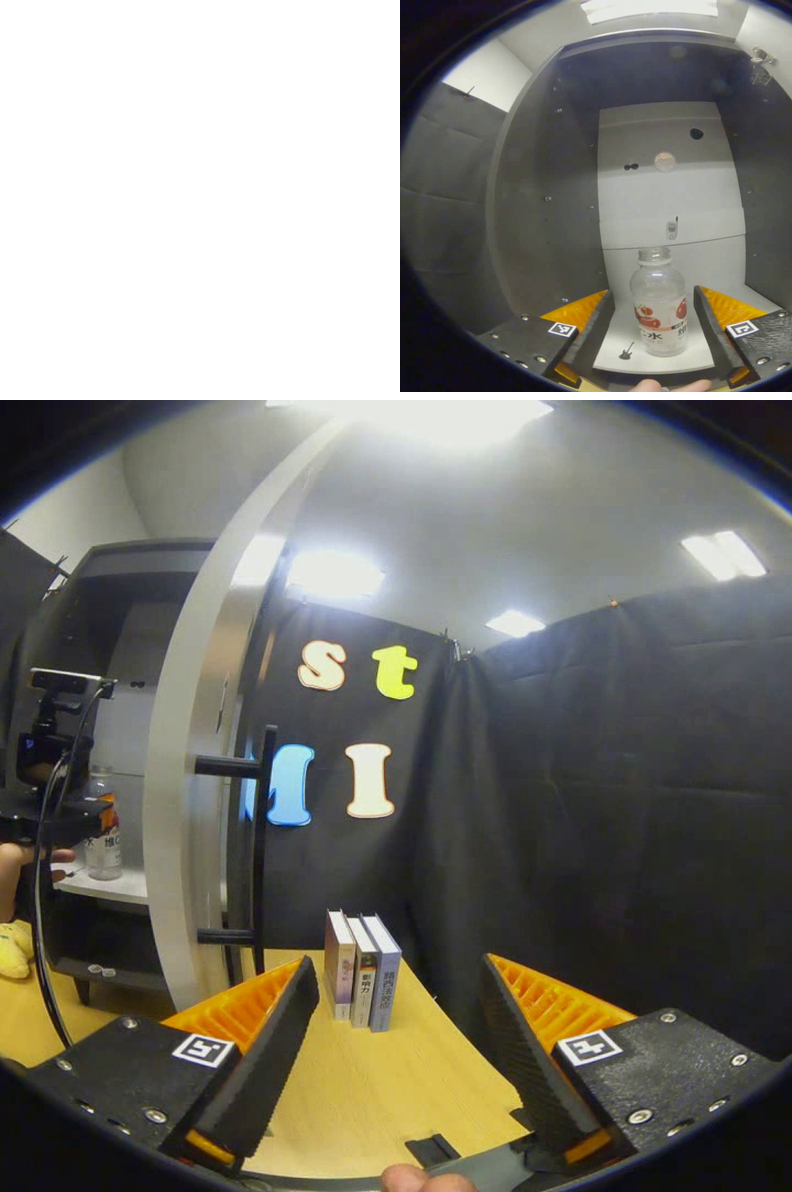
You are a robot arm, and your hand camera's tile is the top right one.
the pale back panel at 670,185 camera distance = 35.2 centimeters
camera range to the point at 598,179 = 41.0 centimeters
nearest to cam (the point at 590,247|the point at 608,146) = the point at 590,247
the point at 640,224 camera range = 35.9 centimeters
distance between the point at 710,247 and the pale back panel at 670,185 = 18.2 centimeters
